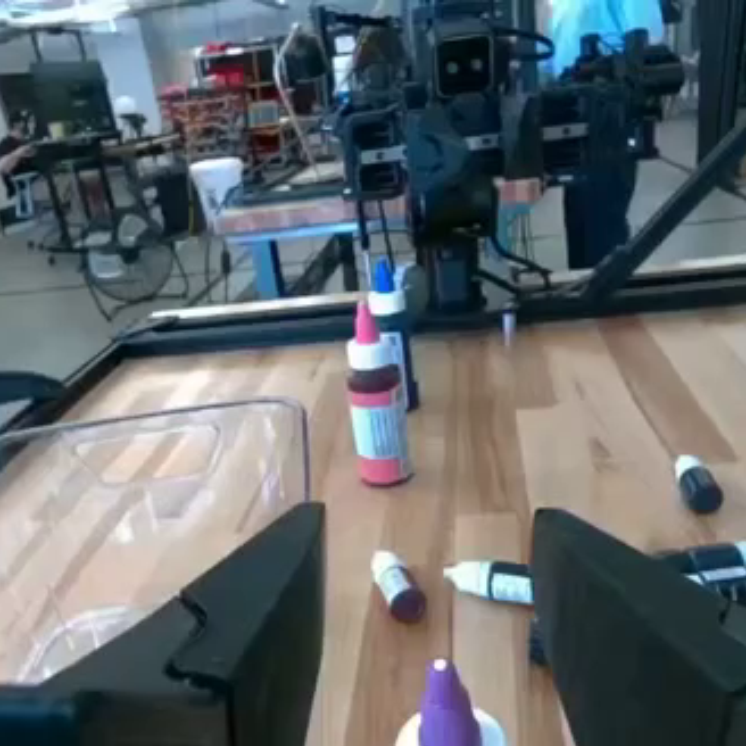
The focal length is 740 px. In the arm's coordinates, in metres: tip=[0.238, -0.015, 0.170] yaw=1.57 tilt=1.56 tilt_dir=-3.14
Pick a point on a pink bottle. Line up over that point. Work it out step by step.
Pink bottle: pixel (374, 385)
Spot straight below the gripper: below the image
Error right in the image ≈ -0.025 m
Error up in the image ≈ 0.363 m
Image right, in the arm's axes = (cos(yaw), sin(yaw)) = (cos(1.57), sin(1.57)) = (0.001, 1.000)
Image up, in the arm's axes = (-sin(yaw), cos(yaw)) = (-1.000, 0.001)
Move = error right · image right + error up · image up = -0.025 · (0.001, 1.000) + 0.363 · (-1.000, 0.001) = (-0.363, -0.025) m
Goal = tip + move = (0.238, -0.015) + (-0.363, -0.025) = (-0.125, -0.040) m
Length of the move = √((-0.363)² + (-0.025)²) = 0.364 m
Lined up before the move (within 0.02 m)? 0.364 ≥ 0.02, so no
